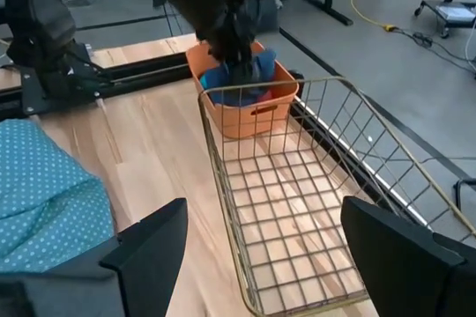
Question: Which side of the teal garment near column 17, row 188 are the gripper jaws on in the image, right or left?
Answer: Right.

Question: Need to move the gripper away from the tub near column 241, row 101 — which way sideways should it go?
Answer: Right.

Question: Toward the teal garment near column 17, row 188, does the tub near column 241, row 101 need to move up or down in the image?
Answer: Down.

